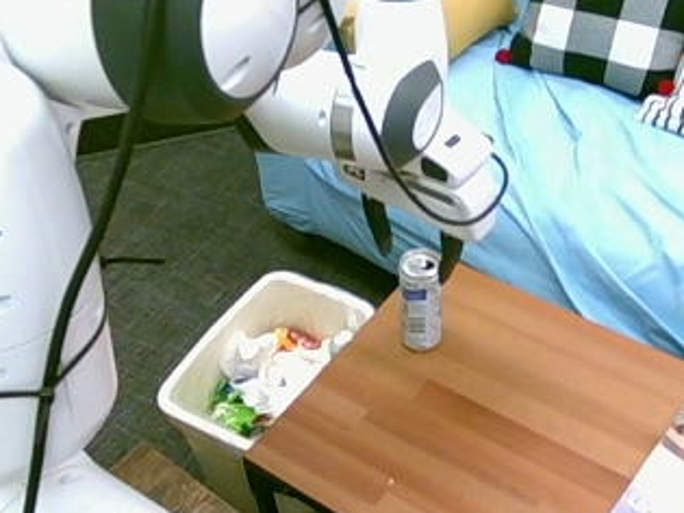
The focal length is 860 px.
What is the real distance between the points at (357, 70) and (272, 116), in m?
0.084
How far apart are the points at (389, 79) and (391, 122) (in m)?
0.038
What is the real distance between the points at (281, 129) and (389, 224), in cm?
28.0
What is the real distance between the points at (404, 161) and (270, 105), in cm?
12.6
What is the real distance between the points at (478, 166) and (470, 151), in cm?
1.7
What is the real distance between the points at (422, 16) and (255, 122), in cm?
17.3
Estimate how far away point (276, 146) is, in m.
0.777
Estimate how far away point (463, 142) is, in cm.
85.5
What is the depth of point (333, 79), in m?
0.735
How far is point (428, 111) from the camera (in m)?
0.759
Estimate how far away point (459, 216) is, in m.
0.887
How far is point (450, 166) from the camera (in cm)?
83.7
